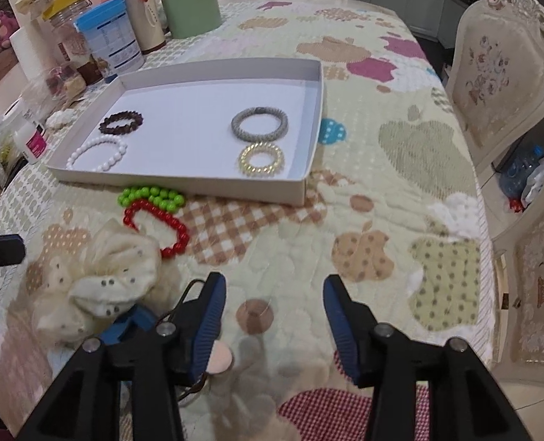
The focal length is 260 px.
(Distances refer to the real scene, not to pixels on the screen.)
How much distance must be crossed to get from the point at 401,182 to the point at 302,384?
18.9 centimetres

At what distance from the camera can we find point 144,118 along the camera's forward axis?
30.3 centimetres

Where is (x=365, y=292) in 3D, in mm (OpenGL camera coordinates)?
(67, -52, -174)

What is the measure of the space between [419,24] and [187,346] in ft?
11.70

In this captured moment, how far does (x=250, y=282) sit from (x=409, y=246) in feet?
0.42

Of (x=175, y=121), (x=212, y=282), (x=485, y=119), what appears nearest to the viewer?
(x=212, y=282)

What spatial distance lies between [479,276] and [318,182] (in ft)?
0.55

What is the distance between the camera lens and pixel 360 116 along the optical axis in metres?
0.27

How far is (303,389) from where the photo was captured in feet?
0.47

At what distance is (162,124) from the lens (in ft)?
0.94

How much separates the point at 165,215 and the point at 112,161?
0.402 ft

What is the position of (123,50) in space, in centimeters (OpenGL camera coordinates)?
(-29.1, 32.8, -36.2)

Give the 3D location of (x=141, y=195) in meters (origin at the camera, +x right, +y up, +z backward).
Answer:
(-0.124, 0.023, -0.224)

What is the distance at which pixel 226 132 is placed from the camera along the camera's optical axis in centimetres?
26.6

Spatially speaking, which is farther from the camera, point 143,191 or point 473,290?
point 143,191

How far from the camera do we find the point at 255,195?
211 millimetres

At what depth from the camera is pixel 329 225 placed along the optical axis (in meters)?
0.20

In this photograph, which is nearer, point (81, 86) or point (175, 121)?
point (175, 121)

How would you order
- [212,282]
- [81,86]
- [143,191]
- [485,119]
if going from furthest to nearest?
[485,119]
[81,86]
[143,191]
[212,282]

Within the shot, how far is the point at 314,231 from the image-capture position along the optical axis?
0.20 meters

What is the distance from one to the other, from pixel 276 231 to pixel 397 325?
11.8 cm

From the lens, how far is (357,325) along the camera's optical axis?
0.08 m

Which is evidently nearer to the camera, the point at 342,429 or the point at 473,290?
the point at 342,429
